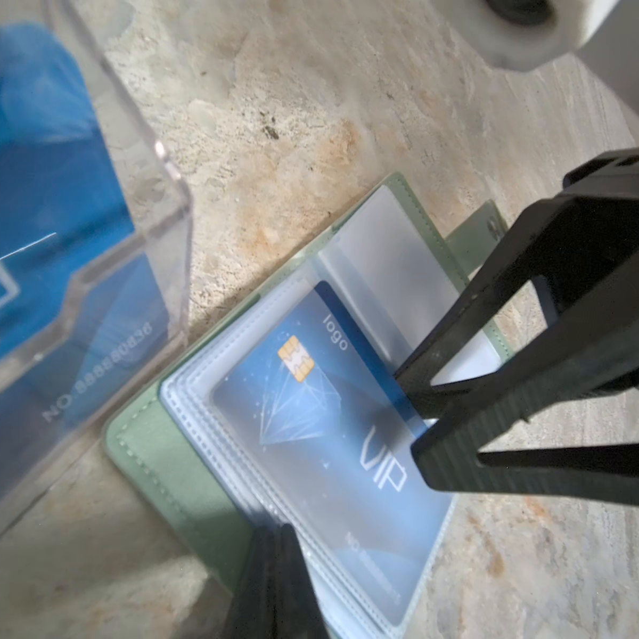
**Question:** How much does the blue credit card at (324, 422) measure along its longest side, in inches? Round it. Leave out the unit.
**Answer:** 3

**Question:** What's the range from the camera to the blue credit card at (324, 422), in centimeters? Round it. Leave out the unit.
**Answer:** 11

